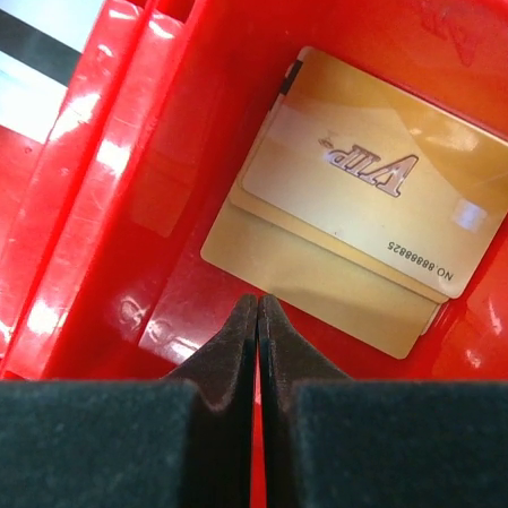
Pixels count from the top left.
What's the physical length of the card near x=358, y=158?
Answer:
Maybe 8.6cm.
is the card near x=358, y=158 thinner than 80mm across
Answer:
yep
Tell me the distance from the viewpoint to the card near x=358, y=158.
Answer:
The card near x=358, y=158 sits about 15.2cm away.
